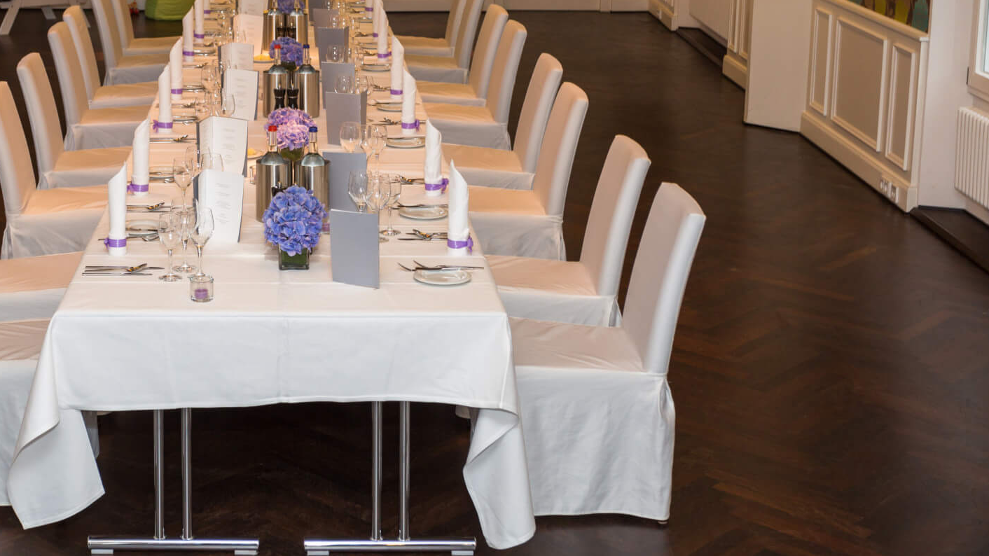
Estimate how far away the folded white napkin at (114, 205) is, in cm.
357.8
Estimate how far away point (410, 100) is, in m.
5.133
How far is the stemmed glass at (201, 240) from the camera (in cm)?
362.5
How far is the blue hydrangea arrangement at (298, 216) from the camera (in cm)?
338.3
